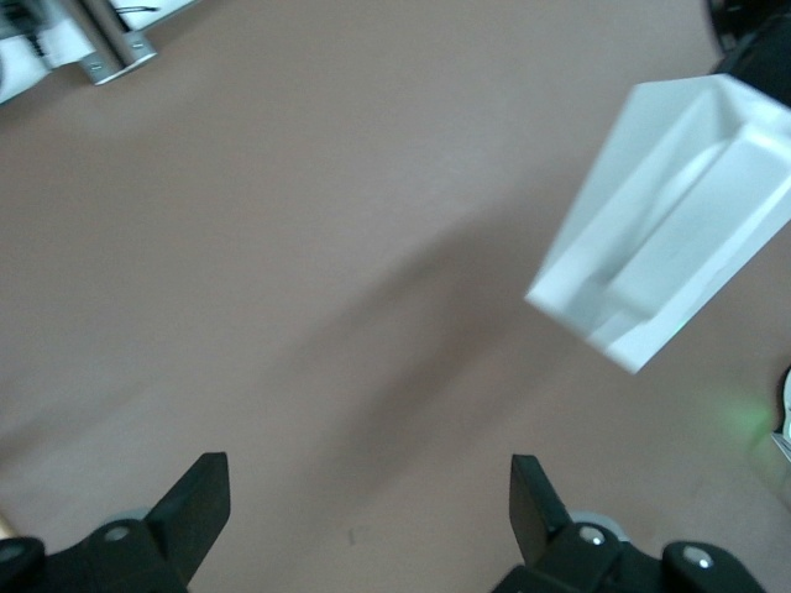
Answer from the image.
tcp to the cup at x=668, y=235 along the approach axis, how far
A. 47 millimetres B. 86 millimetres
B.
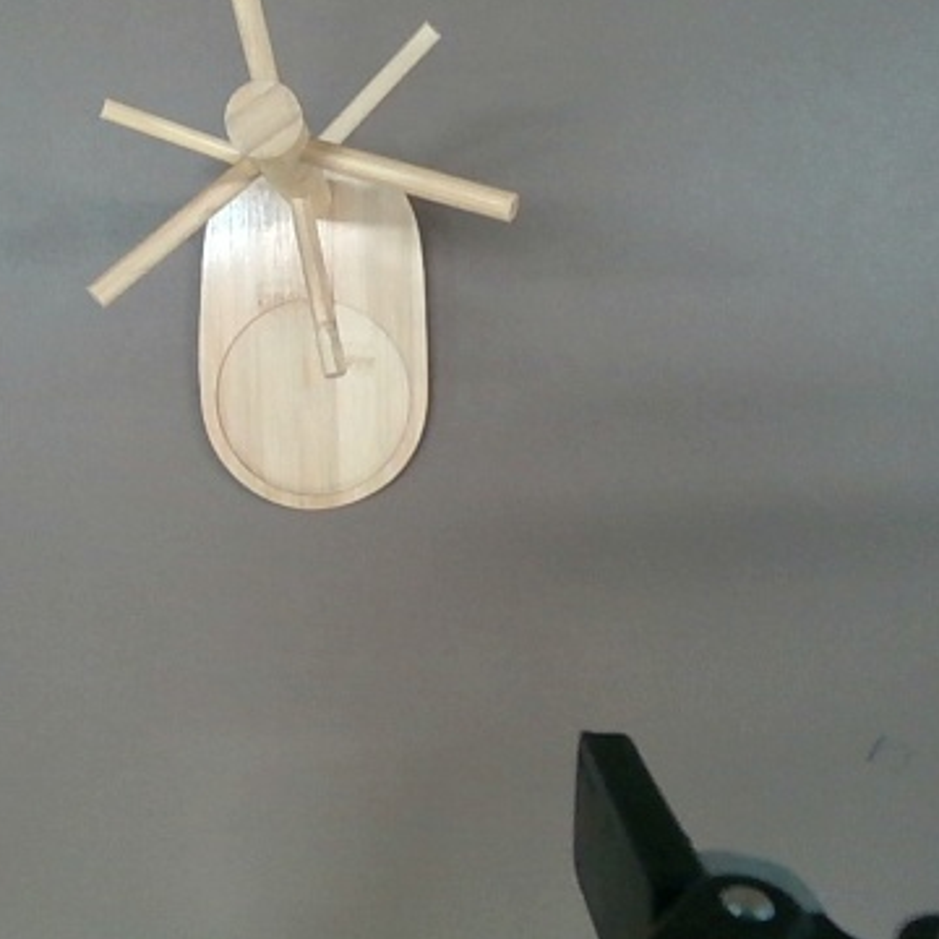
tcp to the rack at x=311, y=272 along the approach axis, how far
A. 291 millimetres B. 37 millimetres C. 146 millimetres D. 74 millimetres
A.
